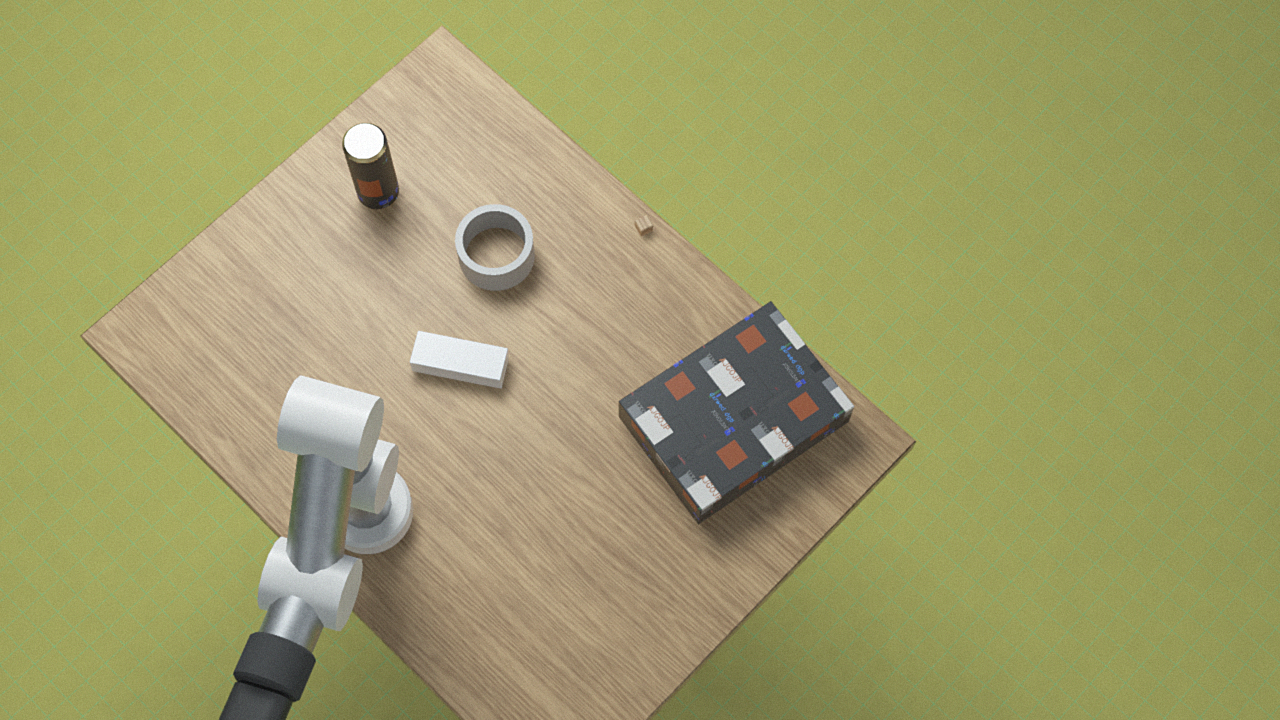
Query: Estimate how far from the lens the cube @ 643,225 is. Answer in cm.
Result: About 225cm.
Query: Depth estimate for the block @ 459,359, please. Answer in cm.
Result: About 217cm from the camera.
Query: How far apart, point to point, are the cube @ 643,225 and the can @ 371,165, in cm?
Result: About 34cm.
Query: In this picture, how far from the camera is the can @ 371,165, in cm?
Result: About 216cm.
Query: Between the surface at 795,315 and the surface at 769,439, which is further from where the shot was taken?
Result: The surface at 795,315 sits farther back.
